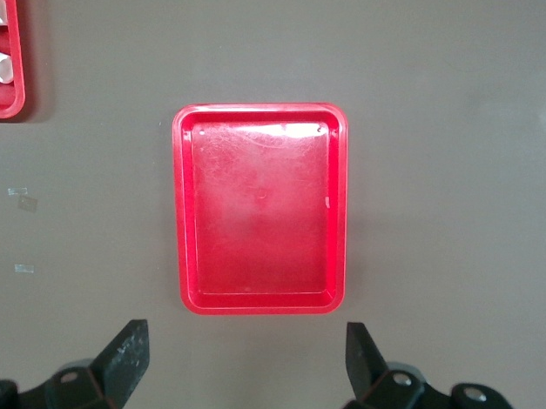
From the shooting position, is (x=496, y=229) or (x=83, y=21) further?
(x=496, y=229)

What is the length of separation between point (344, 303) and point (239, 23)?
1.591 feet

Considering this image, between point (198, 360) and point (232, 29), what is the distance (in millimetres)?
556

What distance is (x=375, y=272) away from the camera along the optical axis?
569mm

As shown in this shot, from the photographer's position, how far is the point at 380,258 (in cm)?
56.5

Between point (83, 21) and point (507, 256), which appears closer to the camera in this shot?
point (83, 21)

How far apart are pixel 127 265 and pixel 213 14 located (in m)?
0.43

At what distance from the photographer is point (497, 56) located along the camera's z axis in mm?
523

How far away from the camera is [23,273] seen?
22.45 inches

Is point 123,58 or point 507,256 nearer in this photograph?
point 123,58

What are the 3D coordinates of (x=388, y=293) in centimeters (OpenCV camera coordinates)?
(19.8, 15.3, 57.4)

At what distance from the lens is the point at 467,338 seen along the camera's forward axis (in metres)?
0.58

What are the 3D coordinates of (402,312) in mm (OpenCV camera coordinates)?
(224, 188, 578)

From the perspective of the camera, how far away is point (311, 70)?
0.53 meters

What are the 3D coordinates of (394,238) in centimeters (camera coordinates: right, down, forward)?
(20.2, 5.7, 56.1)

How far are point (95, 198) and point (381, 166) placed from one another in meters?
0.47

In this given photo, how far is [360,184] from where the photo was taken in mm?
549

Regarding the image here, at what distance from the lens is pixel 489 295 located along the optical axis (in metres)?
0.57

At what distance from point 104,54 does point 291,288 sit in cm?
48.0

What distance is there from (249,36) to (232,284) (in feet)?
1.31

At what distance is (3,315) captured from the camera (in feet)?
1.90
